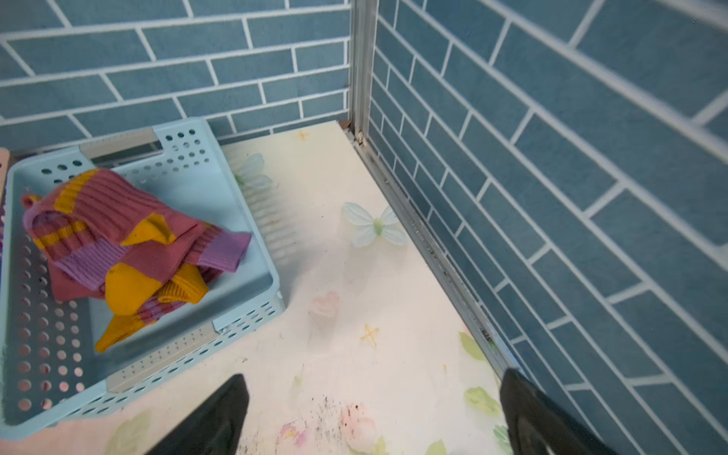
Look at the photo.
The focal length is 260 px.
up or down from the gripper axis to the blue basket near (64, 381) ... Down.
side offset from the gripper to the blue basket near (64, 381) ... 28 centimeters left.
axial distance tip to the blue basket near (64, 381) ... 9 centimeters.
